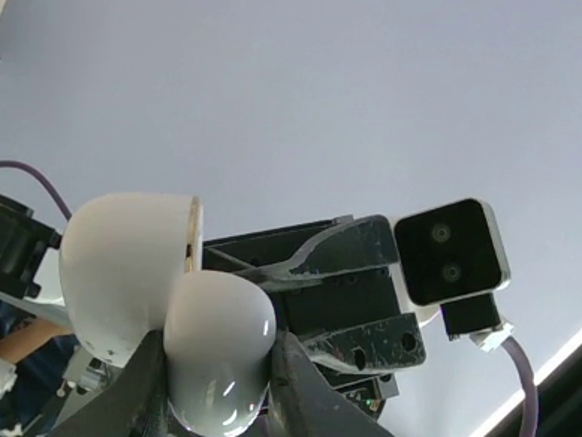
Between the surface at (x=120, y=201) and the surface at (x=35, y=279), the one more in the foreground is the surface at (x=120, y=201).
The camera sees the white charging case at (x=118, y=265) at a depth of 13.0 cm.
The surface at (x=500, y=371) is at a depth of 107.4 cm.
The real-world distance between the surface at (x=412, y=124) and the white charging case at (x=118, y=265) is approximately 76.7 cm.
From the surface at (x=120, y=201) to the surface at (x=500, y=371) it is 104.0 cm.
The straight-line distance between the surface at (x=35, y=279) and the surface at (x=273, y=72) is 41.6 cm.
